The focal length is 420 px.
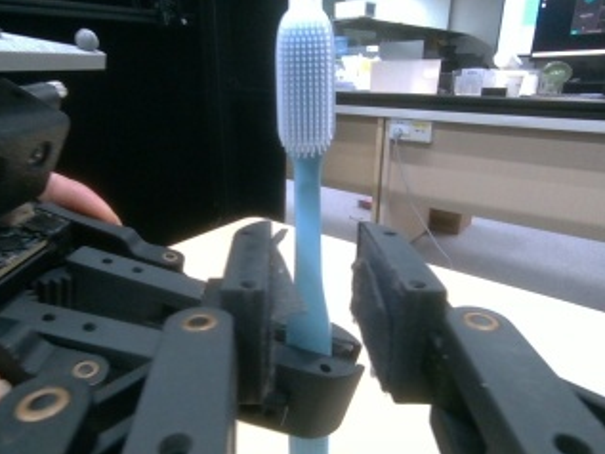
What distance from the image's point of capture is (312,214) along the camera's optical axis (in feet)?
0.316

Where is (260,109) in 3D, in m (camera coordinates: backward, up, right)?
(-1.459, 0.415, -0.150)

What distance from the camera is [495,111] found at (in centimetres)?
102.8

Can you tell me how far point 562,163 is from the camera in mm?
1371

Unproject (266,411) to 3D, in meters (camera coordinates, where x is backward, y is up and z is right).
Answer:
(-0.113, -0.051, -0.010)

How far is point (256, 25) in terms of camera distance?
1362mm

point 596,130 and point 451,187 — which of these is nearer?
point 596,130

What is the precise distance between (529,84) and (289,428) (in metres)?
1.802

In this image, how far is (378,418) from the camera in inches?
12.18

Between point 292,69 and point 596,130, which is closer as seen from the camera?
point 292,69

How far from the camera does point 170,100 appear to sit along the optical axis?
54.65 inches

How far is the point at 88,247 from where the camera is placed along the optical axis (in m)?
0.136

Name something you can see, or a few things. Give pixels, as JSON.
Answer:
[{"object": "light-blue toothbrush", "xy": [306, 256]}]

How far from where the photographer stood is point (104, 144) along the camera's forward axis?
124.1cm

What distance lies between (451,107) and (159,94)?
90.7 centimetres

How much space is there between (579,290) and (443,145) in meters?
0.820

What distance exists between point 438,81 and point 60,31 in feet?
4.277

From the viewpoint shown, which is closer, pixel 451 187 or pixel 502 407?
pixel 502 407
